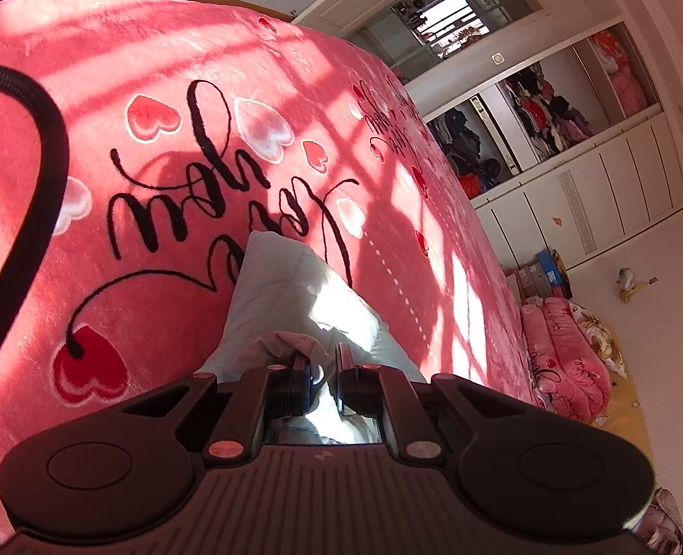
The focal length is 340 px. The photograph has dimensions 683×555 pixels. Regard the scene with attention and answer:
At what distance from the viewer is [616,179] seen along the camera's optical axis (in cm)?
178.0

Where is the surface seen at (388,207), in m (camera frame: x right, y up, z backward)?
(0.069, 0.104, -0.503)

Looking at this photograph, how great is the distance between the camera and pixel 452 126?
2132 millimetres

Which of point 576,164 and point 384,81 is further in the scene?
point 576,164

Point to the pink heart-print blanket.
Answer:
(164, 265)

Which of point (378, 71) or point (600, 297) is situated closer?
point (378, 71)

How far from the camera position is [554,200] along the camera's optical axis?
2.032 m

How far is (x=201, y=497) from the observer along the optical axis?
0.048 meters

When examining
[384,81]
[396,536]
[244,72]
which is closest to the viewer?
[396,536]

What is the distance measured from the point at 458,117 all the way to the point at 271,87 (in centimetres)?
215.7

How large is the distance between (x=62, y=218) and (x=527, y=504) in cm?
22.1

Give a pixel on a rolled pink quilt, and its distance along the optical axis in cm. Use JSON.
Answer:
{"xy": [567, 351], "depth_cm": 116.2}

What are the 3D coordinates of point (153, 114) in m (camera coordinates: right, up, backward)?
(-0.142, 0.124, -0.211)

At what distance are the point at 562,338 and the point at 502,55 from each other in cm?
183.8

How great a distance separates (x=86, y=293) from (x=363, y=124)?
0.550 metres

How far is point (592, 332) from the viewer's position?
118.8cm

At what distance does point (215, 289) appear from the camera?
207mm

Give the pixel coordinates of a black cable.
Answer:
(46, 141)

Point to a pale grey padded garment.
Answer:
(282, 291)

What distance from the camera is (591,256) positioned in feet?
6.898

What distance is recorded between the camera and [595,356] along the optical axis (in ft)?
3.626
